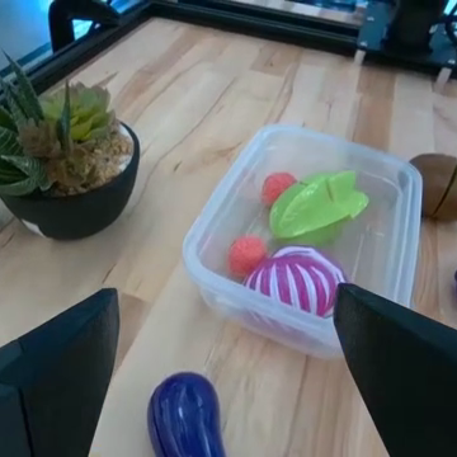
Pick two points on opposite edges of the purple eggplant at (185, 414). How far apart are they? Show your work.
True size ≈ 3.4 cm
Edges: (147, 414), (218, 414)
Size in pixels = 218 - 147 = 71 px
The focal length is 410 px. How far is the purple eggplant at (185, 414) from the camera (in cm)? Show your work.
Depth = focal length * true size / size in pixels = 410 * 3.4 / 71 = 19.6 cm
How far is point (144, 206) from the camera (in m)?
0.33
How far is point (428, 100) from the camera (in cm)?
48.6
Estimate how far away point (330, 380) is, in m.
0.24
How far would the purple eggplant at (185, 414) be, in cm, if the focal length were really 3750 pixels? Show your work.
Depth = focal length * true size / size in pixels = 3750 * 3.4 / 71 = 179.6 cm
